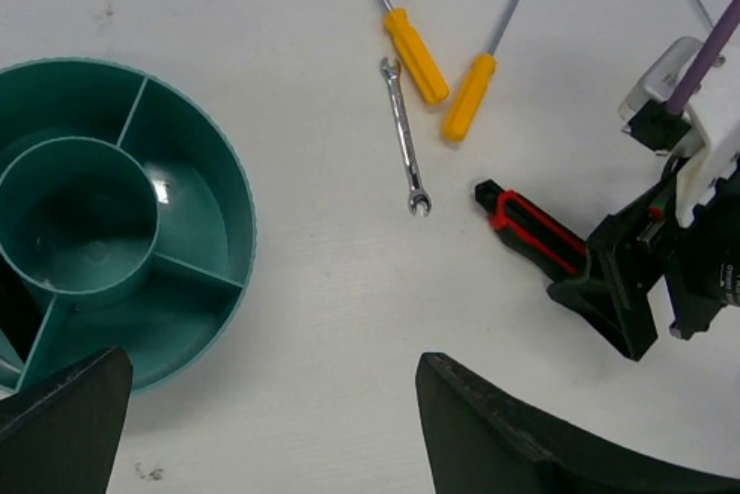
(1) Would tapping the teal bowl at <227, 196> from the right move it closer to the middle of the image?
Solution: No
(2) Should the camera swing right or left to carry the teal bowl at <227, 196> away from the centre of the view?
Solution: Right
